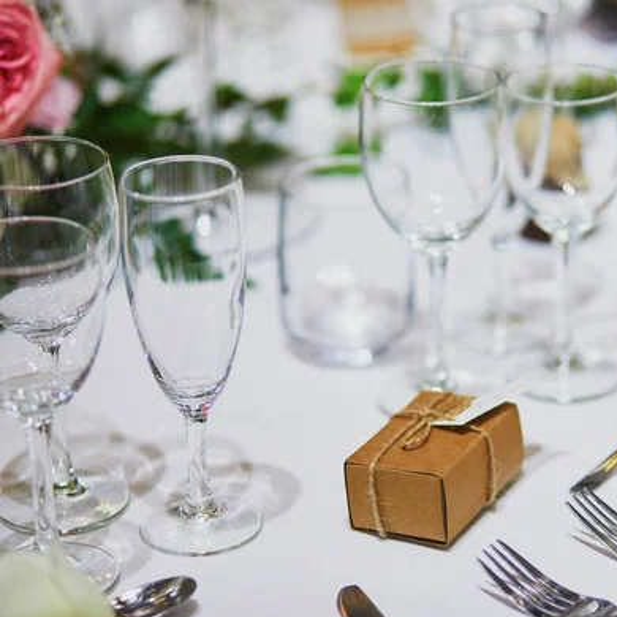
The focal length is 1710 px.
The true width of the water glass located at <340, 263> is 66 mm.
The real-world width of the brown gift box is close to 55 mm.
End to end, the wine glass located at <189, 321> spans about 158 mm.
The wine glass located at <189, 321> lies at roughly 677 mm from the camera.
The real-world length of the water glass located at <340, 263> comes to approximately 106 mm.
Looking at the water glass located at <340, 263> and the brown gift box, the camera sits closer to the brown gift box.
